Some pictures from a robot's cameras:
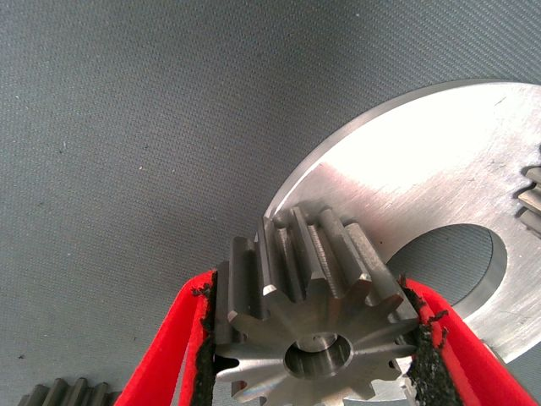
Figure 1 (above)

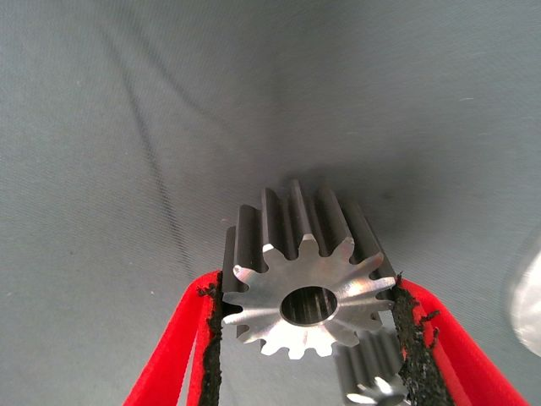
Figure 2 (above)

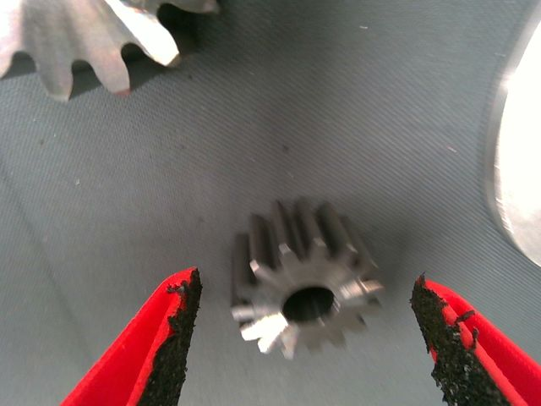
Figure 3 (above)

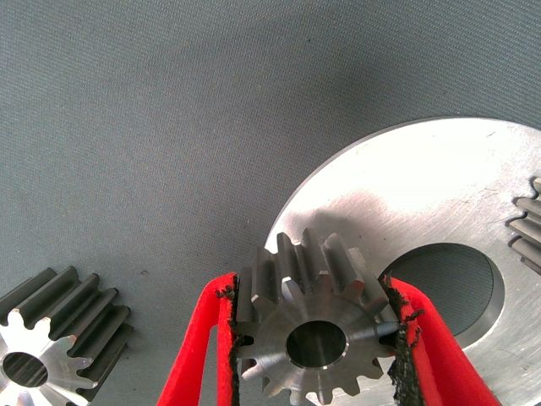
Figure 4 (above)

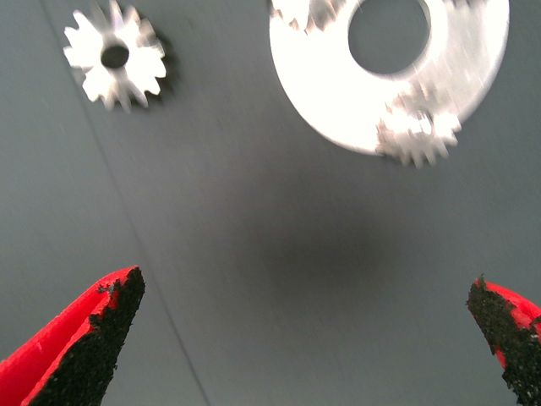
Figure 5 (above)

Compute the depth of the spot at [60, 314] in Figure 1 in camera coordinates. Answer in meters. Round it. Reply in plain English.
0.12 m.

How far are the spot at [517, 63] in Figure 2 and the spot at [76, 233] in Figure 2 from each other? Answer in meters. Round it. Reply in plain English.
Around 0.16 m, point to point.

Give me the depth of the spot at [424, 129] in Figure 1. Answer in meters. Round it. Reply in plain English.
Close to 0.08 m.

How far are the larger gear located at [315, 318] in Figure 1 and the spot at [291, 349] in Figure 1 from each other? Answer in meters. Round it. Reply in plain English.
About 0.02 m, straight-line.

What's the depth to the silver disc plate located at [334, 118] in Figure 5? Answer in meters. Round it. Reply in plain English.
It's 0.21 m away.

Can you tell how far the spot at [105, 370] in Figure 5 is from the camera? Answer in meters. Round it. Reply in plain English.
Its depth is about 0.08 m.

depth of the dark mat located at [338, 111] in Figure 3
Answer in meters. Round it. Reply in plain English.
Its depth is about 0.09 m.

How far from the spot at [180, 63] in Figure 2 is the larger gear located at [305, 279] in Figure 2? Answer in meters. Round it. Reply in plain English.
Best guess: 0.07 m.

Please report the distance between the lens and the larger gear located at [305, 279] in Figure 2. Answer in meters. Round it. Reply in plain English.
About 0.08 m.

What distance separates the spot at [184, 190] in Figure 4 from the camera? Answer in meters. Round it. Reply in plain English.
About 0.12 m from the camera.

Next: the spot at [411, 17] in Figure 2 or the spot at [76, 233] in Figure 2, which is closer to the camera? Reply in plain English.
It's the spot at [411, 17] in Figure 2.

